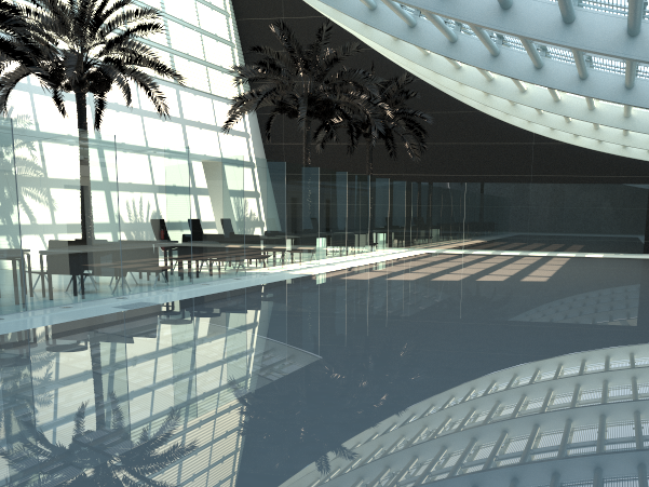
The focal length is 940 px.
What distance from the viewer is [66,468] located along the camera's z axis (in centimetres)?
562

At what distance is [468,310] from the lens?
1534 cm

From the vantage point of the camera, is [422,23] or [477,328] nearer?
[477,328]

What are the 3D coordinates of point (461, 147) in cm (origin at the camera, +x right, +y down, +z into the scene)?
(563, -383, 4018)

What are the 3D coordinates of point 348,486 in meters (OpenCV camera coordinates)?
(0.13, 1.36, 5.23)

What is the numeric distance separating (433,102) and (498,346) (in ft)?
99.1

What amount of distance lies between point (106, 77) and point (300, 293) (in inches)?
341

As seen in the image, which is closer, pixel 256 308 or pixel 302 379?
pixel 302 379

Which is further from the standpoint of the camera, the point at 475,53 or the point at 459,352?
the point at 475,53

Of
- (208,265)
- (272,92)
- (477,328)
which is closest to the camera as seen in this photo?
(477,328)

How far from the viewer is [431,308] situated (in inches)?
615

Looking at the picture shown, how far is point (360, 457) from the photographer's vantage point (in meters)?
5.90

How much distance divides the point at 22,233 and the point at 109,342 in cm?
361

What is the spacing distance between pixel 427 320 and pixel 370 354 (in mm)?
3628

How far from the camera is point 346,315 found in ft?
47.0

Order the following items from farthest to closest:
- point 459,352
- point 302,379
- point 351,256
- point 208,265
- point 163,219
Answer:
point 351,256, point 208,265, point 163,219, point 459,352, point 302,379

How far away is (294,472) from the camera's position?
5.53 meters

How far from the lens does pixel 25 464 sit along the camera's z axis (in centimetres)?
569

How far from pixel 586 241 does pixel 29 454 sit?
33832 mm

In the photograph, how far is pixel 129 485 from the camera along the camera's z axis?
17.2ft

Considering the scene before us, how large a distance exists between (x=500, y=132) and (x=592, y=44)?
25.2 metres

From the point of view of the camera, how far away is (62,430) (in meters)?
6.63

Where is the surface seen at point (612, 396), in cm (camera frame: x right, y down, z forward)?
(250, 129, 801)
